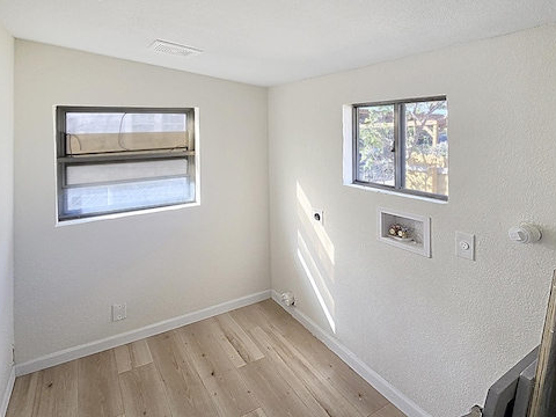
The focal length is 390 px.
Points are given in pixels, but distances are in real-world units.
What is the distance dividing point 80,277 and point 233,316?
4.28ft

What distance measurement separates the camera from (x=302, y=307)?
340 cm

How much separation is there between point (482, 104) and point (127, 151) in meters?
2.61

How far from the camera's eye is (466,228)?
185cm

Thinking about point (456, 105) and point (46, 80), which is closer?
point (456, 105)

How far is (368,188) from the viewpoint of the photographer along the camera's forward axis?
2.51m

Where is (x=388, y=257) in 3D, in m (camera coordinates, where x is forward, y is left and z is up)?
(2.36, -0.68, -0.30)

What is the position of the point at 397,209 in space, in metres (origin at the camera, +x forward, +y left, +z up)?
(2.25, -0.70, 0.00)

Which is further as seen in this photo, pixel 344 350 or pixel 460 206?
pixel 344 350

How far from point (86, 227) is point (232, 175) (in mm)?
1245

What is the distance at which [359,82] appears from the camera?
248 centimetres

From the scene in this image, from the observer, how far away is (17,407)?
8.18 feet

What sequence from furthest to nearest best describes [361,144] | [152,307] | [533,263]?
[152,307], [361,144], [533,263]

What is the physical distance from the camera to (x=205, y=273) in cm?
355

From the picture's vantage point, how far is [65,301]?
296cm

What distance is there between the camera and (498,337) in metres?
1.74

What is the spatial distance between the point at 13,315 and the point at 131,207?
1.07m

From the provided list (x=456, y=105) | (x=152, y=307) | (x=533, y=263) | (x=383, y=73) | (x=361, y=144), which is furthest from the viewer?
(x=152, y=307)

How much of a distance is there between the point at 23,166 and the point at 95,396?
5.20ft

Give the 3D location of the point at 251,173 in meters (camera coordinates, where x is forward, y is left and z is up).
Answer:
(3.69, 0.24, 0.33)

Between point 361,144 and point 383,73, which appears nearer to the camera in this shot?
point 383,73

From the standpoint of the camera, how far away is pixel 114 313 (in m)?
3.16

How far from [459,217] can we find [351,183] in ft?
3.05
